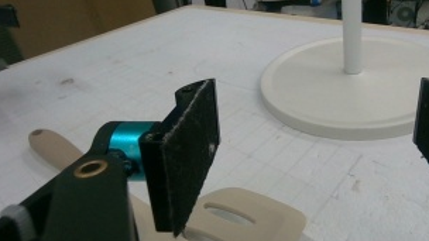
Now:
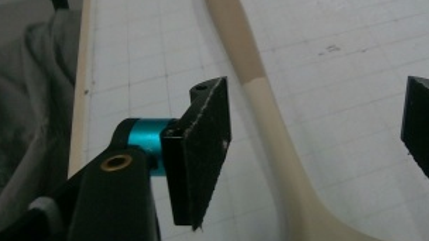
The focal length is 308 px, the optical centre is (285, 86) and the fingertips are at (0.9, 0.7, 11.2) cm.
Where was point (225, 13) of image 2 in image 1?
[55, 148]
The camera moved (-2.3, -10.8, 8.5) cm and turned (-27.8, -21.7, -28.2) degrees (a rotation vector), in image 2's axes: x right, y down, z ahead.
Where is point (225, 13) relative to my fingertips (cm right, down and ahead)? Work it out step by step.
Match in image 1: (55, 148)
Lens distortion: small
With the camera's turn undone = (55, 148) rotated by (27.8, 21.7, 28.2) degrees = (221, -79)
Shift in y = -79 - 13 = -92 px
Pixels from centre = -79 - 86 = -165 px
Depth = (focal length * move down - pixels from centre * move ahead) / shift = (308 * (-10.8) - (-165) * 8.5) / (-92) = (-3326.4 - (-1402.5)) / (-92) = -1923.9 / (-92) = 20.9 cm
Right of the camera = (x - centre x) * depth / focal length = (225 - 285) * 20.9 / 308 = -4.1 cm
Down from the camera = (y - centre y) * depth / focal length = (13 - 86) * 20.9 / 308 = -5.0 cm
From the fingertips = (right, down, depth) - fingertips = (-4.1, -5.0, 20.9) - (0.9, 0.7, 11.2) = (-5.0, -5.7, 9.7) cm
Would the fingertips close on that exact spot? no
